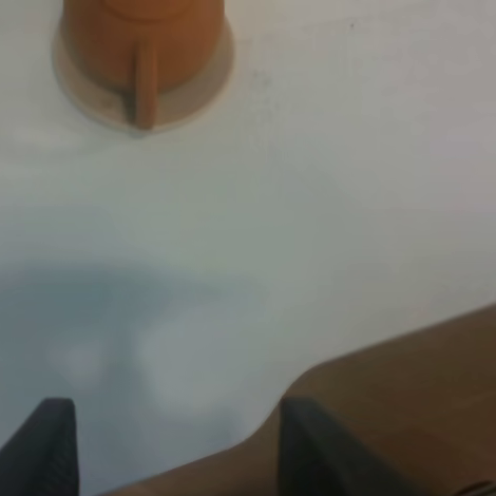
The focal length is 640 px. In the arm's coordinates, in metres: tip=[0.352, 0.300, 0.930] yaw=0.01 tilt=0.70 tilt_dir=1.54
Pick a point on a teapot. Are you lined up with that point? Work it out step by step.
Teapot: pixel (140, 31)
Where the gripper would land if lowered vertically: (159, 435)
Error right in the image ≈ -0.009 m
Error up in the image ≈ 0.191 m
Image right, in the arm's axes = (cos(yaw), sin(yaw)) = (cos(0.01), sin(0.01)) = (1.000, 0.010)
Image up, in the arm's axes = (-sin(yaw), cos(yaw)) = (-0.010, 1.000)
Move = error right × image right + error up × image up = -0.009 × (1.000, 0.010) + 0.191 × (-0.010, 1.000) = (-0.011, 0.191) m
Target = tip + move = (0.352, 0.300) + (-0.011, 0.191) = (0.341, 0.491) m
Distance to move = √((-0.011)² + 0.191²) = 0.191 m
Lined up (within 0.02 m)? 0.191 ≥ 0.02, so no
